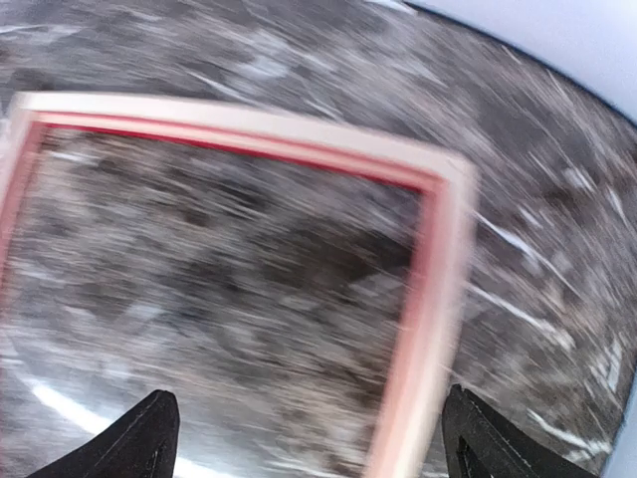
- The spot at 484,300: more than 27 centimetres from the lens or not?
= nope
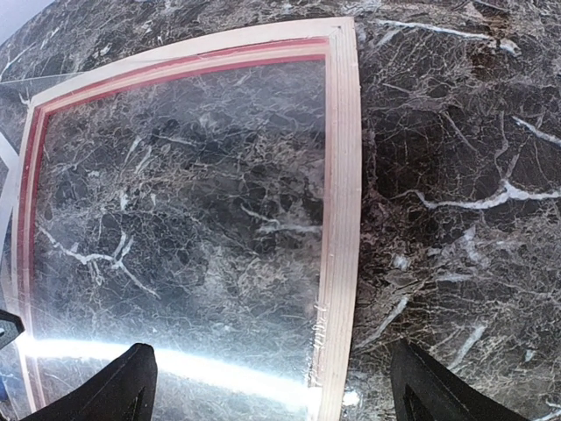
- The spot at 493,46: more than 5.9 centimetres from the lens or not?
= yep
